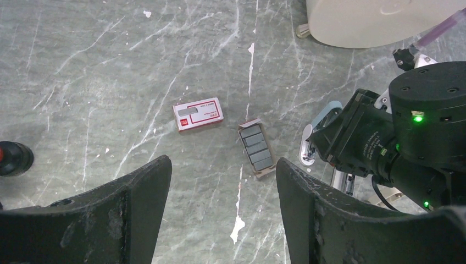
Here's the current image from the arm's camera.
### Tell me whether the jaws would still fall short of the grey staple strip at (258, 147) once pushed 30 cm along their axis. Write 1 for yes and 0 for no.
0

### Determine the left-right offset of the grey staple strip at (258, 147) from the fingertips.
4.5 cm right.

